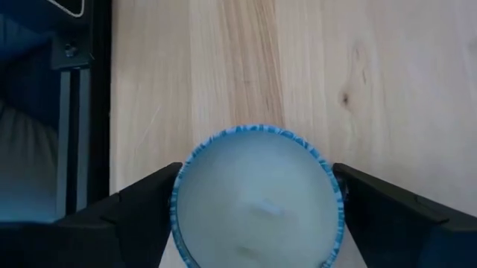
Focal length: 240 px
<question>Find the distance between the whitish-cream holder at 257,200 and the camera.
A) 23 mm B) 93 mm C) 47 mm</question>
<answer>B)</answer>
<question>To get the tool pointing straight at the whitish-cream holder at 257,200, which way do I go and by how much? No need to be exact.</question>
<answer>left 3 mm and down 1 mm</answer>
